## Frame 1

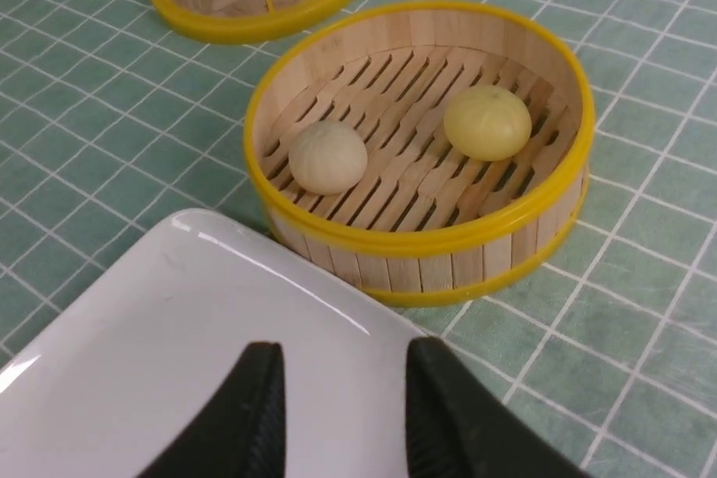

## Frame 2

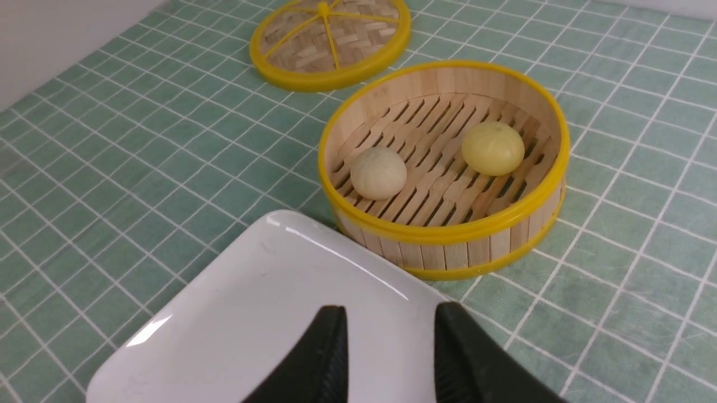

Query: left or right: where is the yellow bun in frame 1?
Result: right
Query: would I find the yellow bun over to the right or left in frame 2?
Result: right
